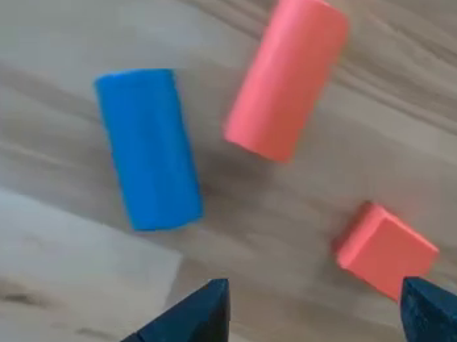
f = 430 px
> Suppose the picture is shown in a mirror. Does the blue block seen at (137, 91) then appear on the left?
no
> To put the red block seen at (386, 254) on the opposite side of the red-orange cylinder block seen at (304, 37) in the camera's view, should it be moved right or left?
left
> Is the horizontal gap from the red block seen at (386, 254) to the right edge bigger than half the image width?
no
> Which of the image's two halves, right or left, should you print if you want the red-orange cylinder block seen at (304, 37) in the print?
right
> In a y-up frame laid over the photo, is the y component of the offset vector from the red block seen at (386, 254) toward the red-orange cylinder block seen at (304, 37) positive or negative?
positive
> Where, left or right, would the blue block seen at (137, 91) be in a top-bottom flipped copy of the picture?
left
